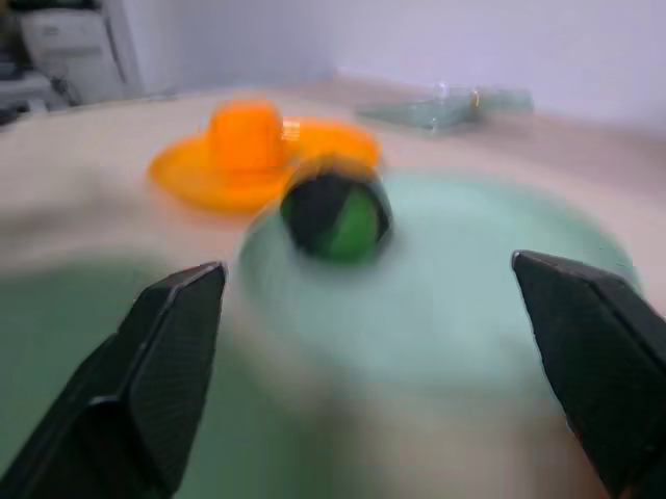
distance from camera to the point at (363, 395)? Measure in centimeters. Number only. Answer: 15.5
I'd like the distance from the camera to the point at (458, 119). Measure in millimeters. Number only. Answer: 493
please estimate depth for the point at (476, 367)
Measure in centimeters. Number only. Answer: 16.0
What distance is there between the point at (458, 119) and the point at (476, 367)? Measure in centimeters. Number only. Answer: 40.2
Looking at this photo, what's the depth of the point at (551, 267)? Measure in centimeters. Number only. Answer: 8.5
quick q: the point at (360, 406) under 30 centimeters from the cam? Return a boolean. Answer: true
